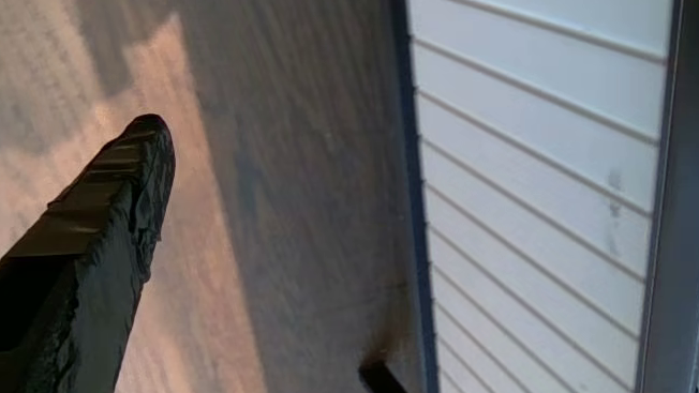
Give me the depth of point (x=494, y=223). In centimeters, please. 22 centimeters
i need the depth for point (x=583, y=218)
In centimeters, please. 17 centimeters
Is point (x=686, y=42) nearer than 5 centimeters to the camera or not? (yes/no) no
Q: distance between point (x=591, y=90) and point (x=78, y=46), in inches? 10 inches
